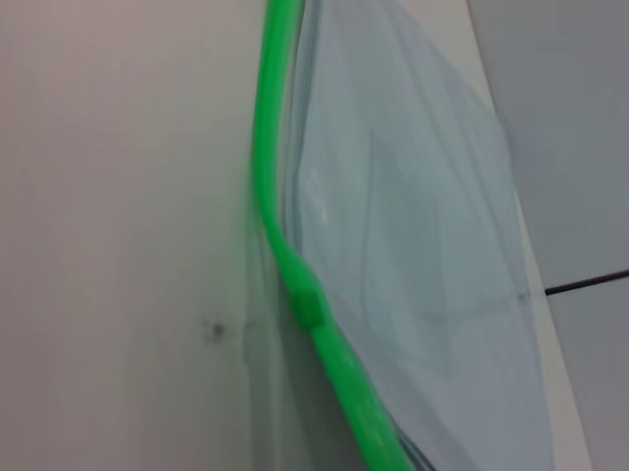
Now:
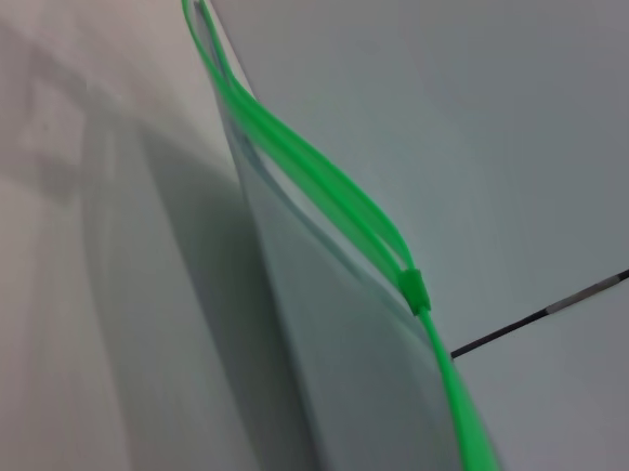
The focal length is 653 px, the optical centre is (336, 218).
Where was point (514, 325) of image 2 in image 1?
out of view
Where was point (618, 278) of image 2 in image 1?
out of view
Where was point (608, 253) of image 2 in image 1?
out of view
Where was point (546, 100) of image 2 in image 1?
out of view
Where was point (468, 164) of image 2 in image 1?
out of view
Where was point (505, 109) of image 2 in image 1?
out of view
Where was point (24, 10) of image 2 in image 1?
out of view
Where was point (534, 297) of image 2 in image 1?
out of view
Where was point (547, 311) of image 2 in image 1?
out of view
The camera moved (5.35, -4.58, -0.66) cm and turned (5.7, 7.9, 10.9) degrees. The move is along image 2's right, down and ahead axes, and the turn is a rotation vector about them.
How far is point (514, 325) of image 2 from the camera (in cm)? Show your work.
Match in image 1: out of view, so can't triangulate
Depth by eye ≈ 41.5 cm
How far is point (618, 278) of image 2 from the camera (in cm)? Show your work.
Match in image 1: out of view, so can't triangulate
Depth by eye ≈ 38.5 cm
